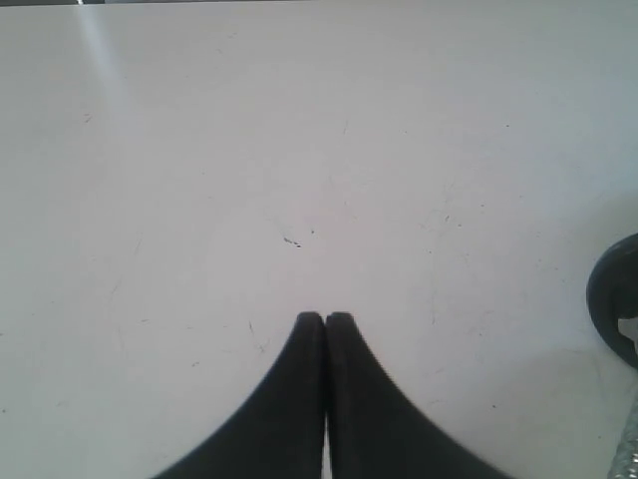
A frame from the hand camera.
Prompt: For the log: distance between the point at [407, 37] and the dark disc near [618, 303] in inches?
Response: approximately 16.1 inches

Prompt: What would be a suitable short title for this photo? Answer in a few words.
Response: Gripper above a scuffed pale surface

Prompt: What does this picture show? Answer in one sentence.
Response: A dark pointed gripper reaches over a pale, scuffed flat surface, with part of a dark round object at the right edge.

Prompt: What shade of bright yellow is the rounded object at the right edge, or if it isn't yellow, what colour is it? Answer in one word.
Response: Black

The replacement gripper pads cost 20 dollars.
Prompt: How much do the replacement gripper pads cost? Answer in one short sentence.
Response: They cost 20 dollars.

